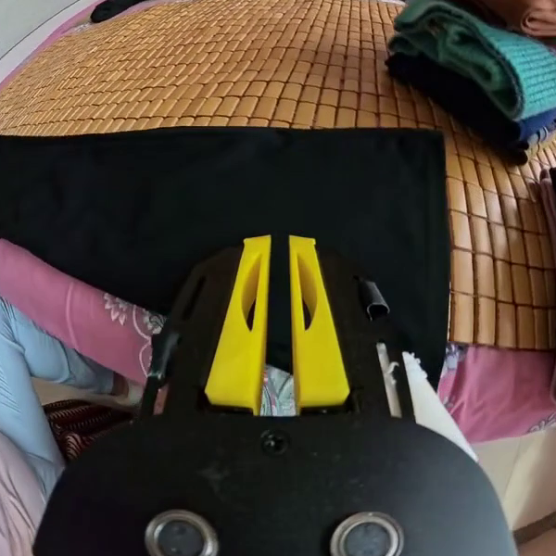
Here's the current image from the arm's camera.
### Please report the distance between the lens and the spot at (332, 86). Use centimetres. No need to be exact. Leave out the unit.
29

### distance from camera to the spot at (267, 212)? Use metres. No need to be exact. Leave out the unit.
0.22

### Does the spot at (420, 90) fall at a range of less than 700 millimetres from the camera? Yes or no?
yes

